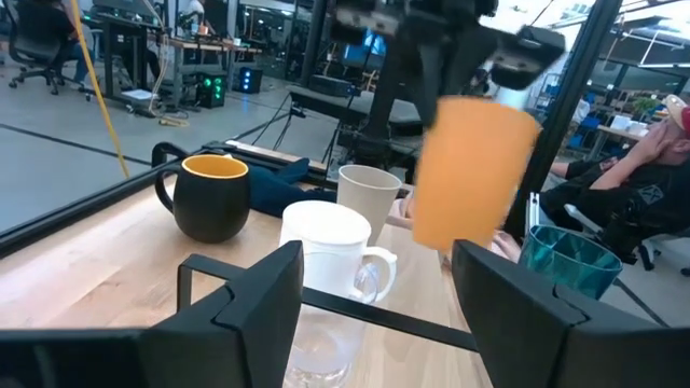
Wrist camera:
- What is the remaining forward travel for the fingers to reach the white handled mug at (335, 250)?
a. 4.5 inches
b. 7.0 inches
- b. 7.0 inches
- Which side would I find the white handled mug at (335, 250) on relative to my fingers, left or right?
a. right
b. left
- b. left
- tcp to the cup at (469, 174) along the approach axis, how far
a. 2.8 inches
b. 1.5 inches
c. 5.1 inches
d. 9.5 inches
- c. 5.1 inches
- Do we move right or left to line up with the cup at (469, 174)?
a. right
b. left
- a. right
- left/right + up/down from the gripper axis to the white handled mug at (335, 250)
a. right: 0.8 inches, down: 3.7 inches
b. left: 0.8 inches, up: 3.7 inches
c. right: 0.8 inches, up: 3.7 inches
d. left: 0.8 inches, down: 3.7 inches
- d. left: 0.8 inches, down: 3.7 inches
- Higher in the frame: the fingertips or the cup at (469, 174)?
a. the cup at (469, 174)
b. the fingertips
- a. the cup at (469, 174)
